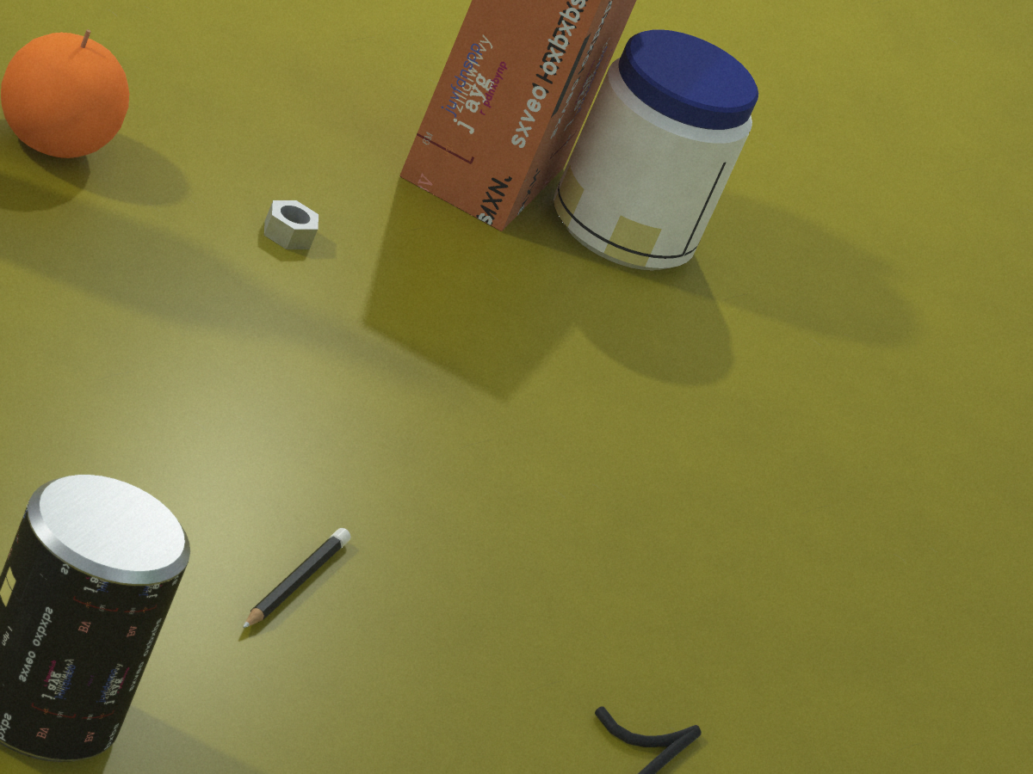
camera range to the can at <83, 612>: 2.1 m.
the surface at <742, 328> depth estimate: 2.7 m.
the jar at <657, 150> distance from lens: 2.6 m.
range to the surface at <36, 604>: 2.1 m.
sensor-to-nut at <291, 224> distance: 2.6 m.
front-most of the surface at <918, 181>, the pencil at <298, 576>: The pencil at <298, 576>.
the surface at <432, 314> distance to camera: 2.6 m.
depth reading for the surface at <280, 404>: 2.4 m.
